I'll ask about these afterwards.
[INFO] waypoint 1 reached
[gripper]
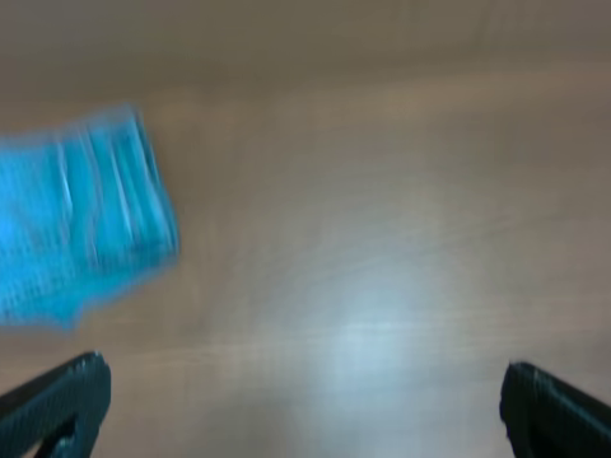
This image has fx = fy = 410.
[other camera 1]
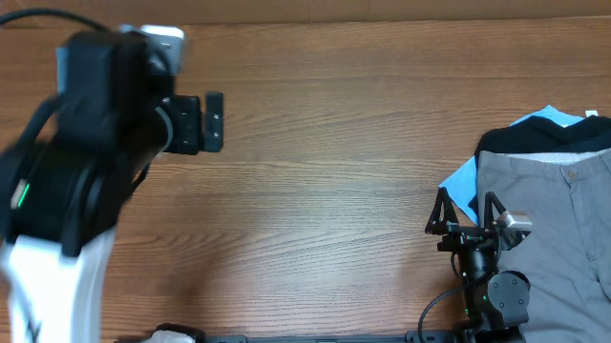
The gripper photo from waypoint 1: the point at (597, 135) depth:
600 mm
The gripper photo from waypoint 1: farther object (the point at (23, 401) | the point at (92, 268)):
the point at (92, 268)
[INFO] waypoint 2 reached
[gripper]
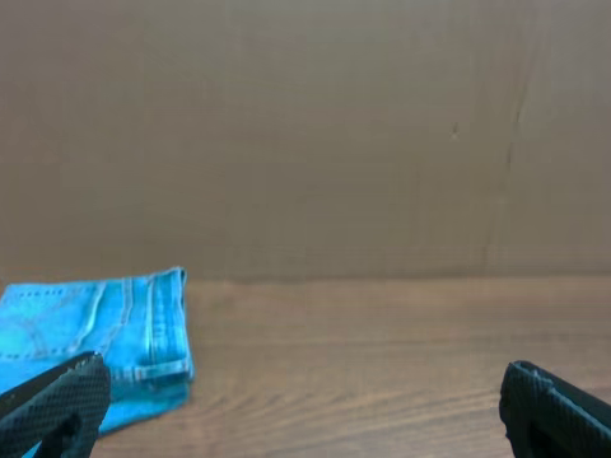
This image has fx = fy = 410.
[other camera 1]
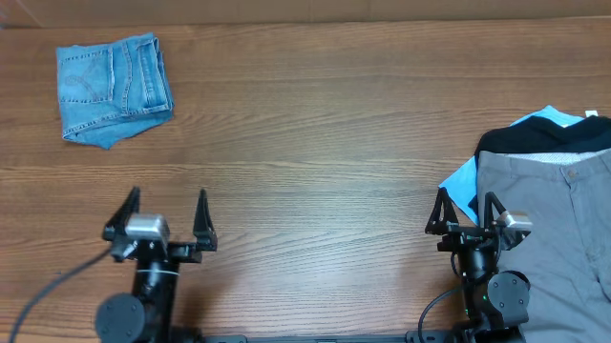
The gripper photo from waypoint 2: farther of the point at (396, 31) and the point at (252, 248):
the point at (252, 248)
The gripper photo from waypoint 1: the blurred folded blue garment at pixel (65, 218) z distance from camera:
490 mm
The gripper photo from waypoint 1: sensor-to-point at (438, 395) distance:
470 mm
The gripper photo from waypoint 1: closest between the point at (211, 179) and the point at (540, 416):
the point at (540, 416)
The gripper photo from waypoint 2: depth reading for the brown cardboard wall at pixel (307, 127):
598 mm
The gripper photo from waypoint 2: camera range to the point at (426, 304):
642 mm
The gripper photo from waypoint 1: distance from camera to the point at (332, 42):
590 mm
